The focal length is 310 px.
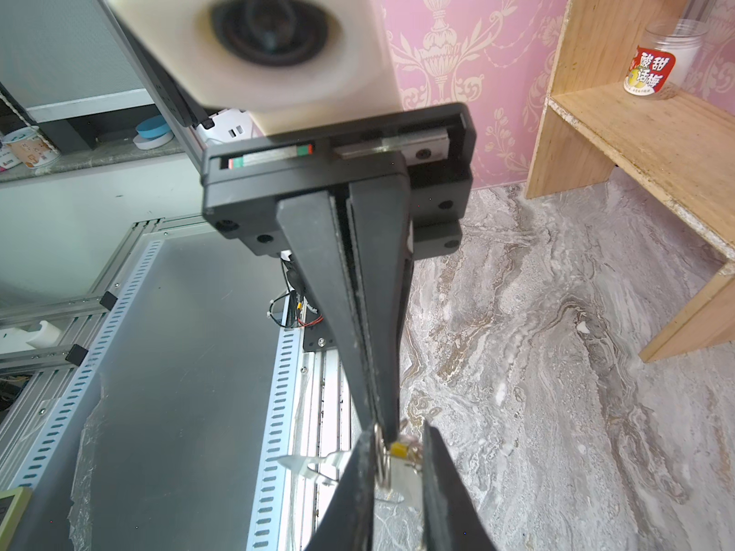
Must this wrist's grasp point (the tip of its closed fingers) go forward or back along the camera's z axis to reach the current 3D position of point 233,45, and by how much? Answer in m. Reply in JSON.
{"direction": "back", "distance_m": 0.043}

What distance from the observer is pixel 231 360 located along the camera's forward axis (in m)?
0.574

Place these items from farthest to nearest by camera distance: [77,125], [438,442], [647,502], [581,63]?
[77,125] > [581,63] > [647,502] > [438,442]

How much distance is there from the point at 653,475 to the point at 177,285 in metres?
0.869

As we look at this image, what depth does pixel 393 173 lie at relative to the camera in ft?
0.340

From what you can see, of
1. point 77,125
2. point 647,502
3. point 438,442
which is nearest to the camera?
point 438,442

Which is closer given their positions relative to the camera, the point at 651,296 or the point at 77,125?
the point at 651,296

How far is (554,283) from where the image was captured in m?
0.537

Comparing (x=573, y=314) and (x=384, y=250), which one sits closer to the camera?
(x=384, y=250)

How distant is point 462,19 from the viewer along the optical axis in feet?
1.800

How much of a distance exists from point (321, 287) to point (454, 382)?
1.396 ft

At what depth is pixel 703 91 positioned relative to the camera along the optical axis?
53.6cm

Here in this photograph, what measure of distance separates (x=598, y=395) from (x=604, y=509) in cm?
13.1

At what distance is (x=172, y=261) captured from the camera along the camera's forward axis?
30.30 inches

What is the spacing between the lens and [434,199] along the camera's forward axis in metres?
0.132

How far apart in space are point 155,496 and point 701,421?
741 millimetres

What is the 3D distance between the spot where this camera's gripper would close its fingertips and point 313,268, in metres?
0.057

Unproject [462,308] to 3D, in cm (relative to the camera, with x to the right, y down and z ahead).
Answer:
(17.3, 5.6, 54.4)

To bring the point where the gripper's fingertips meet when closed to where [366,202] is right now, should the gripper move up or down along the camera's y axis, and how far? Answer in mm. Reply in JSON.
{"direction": "up", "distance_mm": 71}

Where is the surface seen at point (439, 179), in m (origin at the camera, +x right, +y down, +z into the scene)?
(0.030, -0.037, 0.125)

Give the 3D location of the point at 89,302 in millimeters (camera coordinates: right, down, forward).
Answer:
(-573, 51, 708)

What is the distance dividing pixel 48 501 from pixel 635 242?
1.035 meters

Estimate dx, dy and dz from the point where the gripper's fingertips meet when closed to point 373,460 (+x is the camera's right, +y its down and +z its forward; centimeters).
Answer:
(-0.7, -0.3, -1.2)

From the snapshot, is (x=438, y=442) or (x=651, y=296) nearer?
(x=438, y=442)

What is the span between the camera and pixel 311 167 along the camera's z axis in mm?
108

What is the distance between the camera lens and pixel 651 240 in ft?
1.799

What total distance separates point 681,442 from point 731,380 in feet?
0.417
